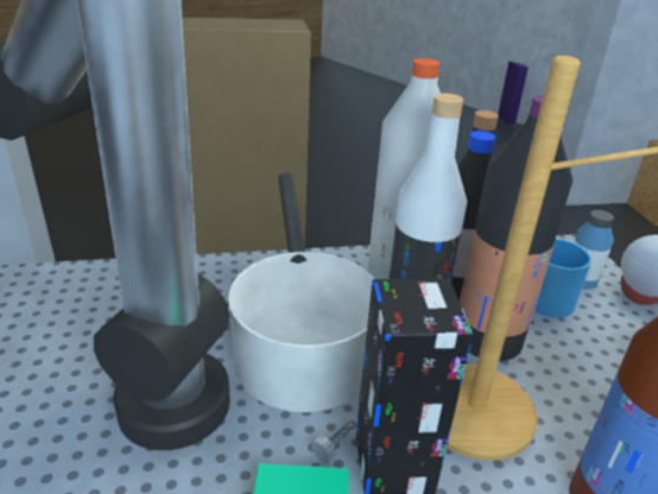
Operator: What's the camera's distance to the surface at [77, 226]?
A) 91.4 inches B) 138.4 inches
Robot: A) 91.4 inches
Operator: What's the camera's distance to the box at [410, 385]?
A) 18.0 inches B) 25.8 inches C) 12.6 inches
Robot: A) 18.0 inches
Operator: What's the camera's distance to the bottle at [431, 202]?
A) 47.5 inches B) 24.3 inches
Robot: B) 24.3 inches
Operator: What's the camera's distance to the pot at [303, 316]?
A) 58.5 inches B) 29.4 inches C) 14.8 inches
Robot: B) 29.4 inches
Operator: What's the camera's distance to the surface at [478, 265]?
A) 72.4 inches B) 25.6 inches C) 43.1 inches D) 15.3 inches
Robot: B) 25.6 inches
Operator: What's the camera's distance to the surface at [437, 385]?
A) 28.5 inches B) 11.5 inches C) 18.1 inches
Robot: C) 18.1 inches
Operator: Which one is closer to the lens, the surface at [0, 190] or the surface at [535, 423], in this image?
A) the surface at [535, 423] B) the surface at [0, 190]
Robot: A) the surface at [535, 423]
